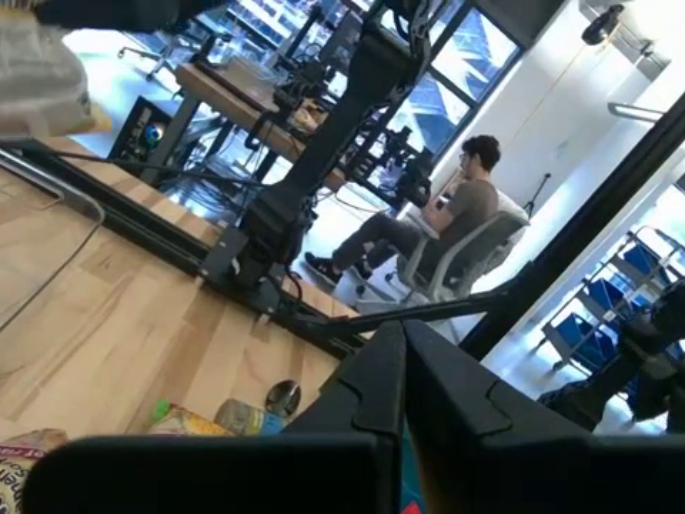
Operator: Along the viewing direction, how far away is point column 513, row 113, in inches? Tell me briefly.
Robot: Point column 513, row 113 lies at roughly 168.1 in from the camera.
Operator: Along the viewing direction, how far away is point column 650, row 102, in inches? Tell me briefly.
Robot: Point column 650, row 102 lies at roughly 147.9 in from the camera.
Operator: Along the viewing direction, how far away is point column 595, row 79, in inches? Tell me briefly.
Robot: Point column 595, row 79 lies at roughly 160.9 in from the camera.
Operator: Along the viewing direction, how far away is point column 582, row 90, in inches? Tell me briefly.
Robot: Point column 582, row 90 lies at roughly 162.3 in from the camera.
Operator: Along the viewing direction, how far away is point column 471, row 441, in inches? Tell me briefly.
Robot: Point column 471, row 441 lies at roughly 2.3 in from the camera.
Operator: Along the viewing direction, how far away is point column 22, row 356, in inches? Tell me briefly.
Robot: Point column 22, row 356 lies at roughly 16.4 in from the camera.
